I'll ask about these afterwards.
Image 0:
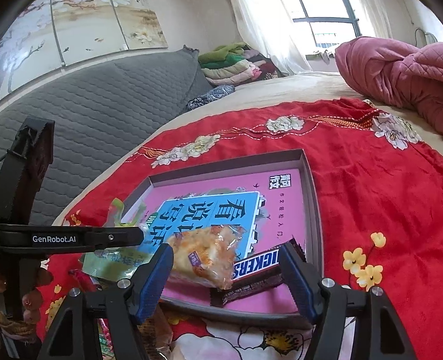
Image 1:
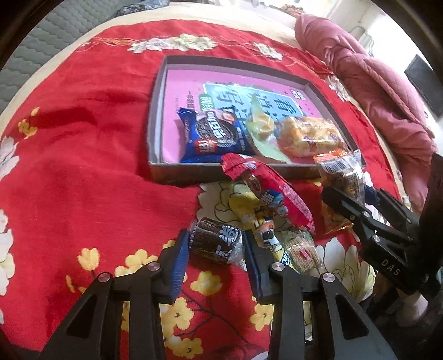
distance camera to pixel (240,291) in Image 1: 12 centimeters
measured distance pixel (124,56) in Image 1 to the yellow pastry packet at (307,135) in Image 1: 36 centimeters
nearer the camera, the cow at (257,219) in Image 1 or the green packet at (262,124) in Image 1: the cow
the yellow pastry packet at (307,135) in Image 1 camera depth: 17 centimeters
